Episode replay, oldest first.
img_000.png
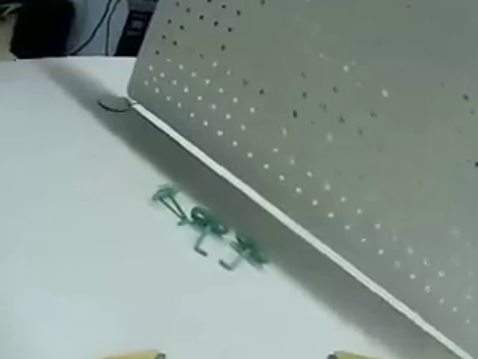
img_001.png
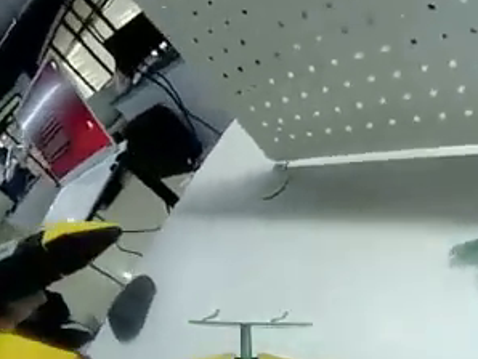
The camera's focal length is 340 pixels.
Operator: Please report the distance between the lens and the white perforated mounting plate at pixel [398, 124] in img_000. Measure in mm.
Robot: 337
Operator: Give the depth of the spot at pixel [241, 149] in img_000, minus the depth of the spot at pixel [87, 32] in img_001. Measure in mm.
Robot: -4138
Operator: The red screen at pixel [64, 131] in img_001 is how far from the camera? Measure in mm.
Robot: 682
